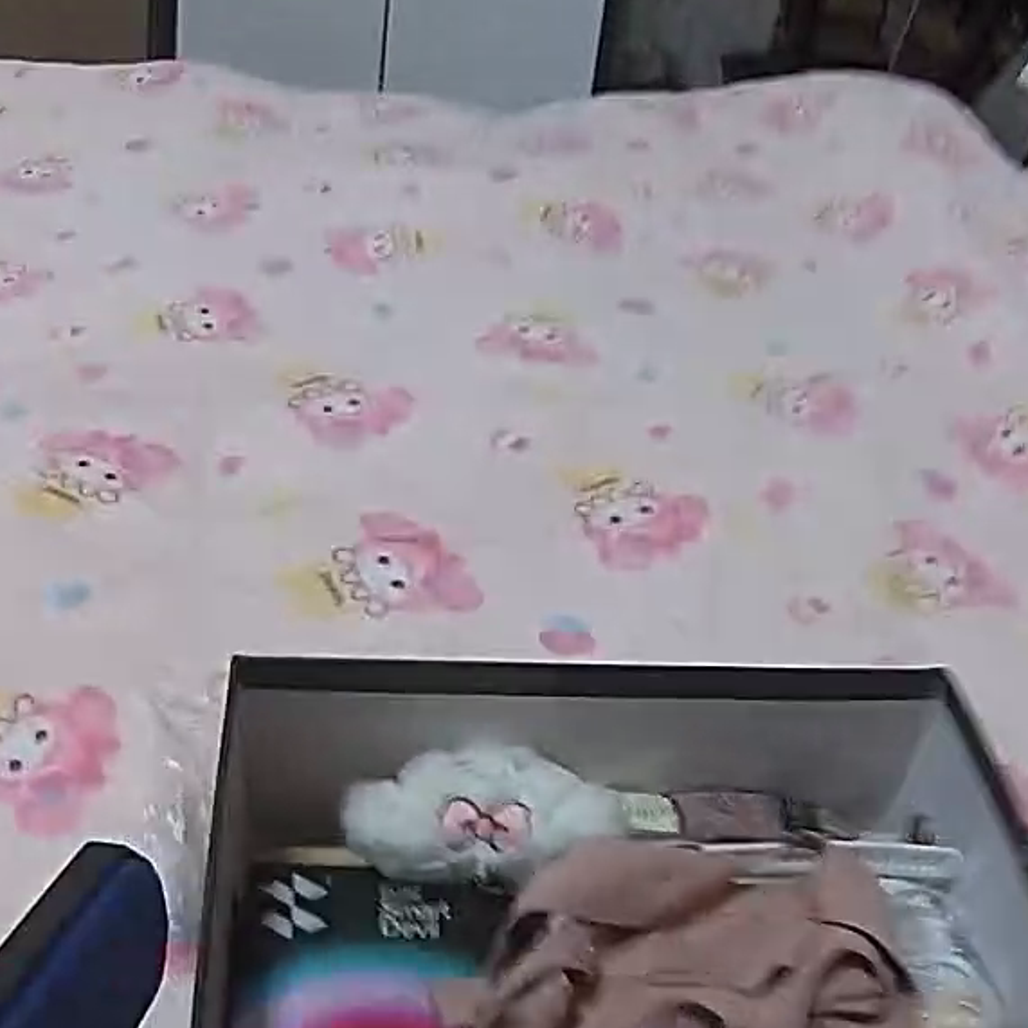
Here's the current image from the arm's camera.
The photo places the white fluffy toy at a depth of 40.0 centimeters.
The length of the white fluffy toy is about 10.3 centimeters.
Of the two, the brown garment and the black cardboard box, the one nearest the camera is the brown garment.
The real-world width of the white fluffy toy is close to 5.0 centimeters.
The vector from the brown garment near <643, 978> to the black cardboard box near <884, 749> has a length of 16.6 centimeters.
